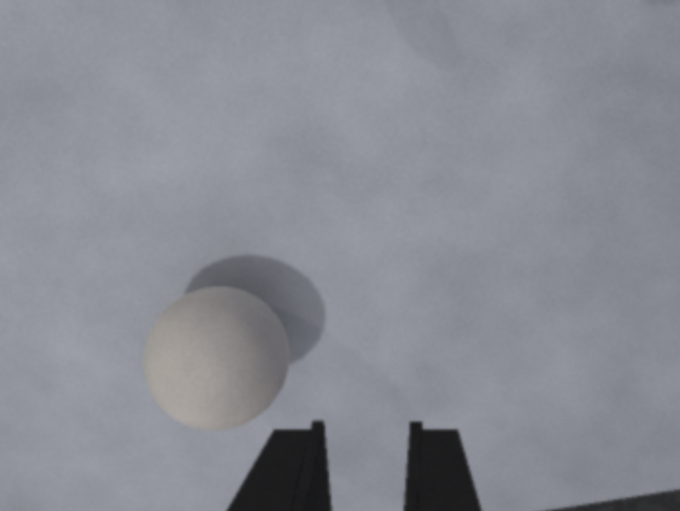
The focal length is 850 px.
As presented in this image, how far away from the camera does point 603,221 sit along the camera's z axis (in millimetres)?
237

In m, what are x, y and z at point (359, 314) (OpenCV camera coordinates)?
(0.006, 0.018, 0.259)

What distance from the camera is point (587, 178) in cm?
23.1

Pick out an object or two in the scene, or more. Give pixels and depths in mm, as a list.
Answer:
- ball [217, 357]: 227 mm

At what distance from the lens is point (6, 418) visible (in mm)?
290

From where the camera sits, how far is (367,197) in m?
0.240

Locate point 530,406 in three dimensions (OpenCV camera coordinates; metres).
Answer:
(0.061, 0.048, 0.271)

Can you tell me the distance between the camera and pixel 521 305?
9.96 inches

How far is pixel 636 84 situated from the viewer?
0.217 metres

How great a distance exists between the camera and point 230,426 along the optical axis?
0.238 meters

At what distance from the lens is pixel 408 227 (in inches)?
9.59
